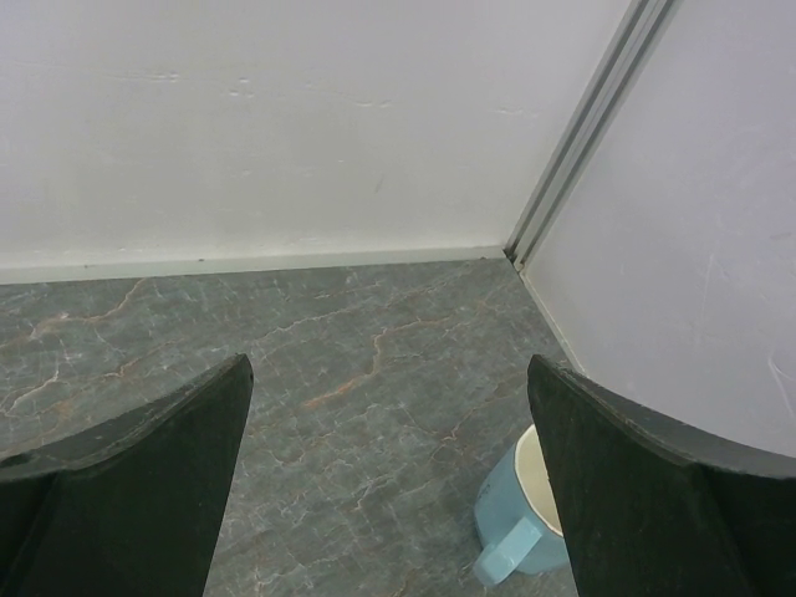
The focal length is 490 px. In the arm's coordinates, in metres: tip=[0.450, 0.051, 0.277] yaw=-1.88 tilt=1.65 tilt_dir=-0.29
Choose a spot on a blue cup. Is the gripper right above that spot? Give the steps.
Blue cup: pixel (518, 522)
Spot straight below the gripper: (315, 593)
Error right in the image ~ 0.110 m
Error up in the image ~ 0.019 m
Image right, in the arm's axes = (cos(yaw), sin(yaw)) = (cos(-1.88), sin(-1.88)) = (-0.304, -0.953)
Image up, in the arm's axes = (-sin(yaw), cos(yaw)) = (0.953, -0.304)
Move = error right * image right + error up * image up = 0.110 * (-0.304, -0.953) + 0.019 * (0.953, -0.304) = (-0.015, -0.111) m
Goal = tip + move = (0.450, 0.051) + (-0.015, -0.111) = (0.435, -0.060) m
Distance to move = sqrt((-0.015)**2 + (-0.111)**2) = 0.112 m
Lined up (within 0.02 m)? 0.112 >= 0.02, so no
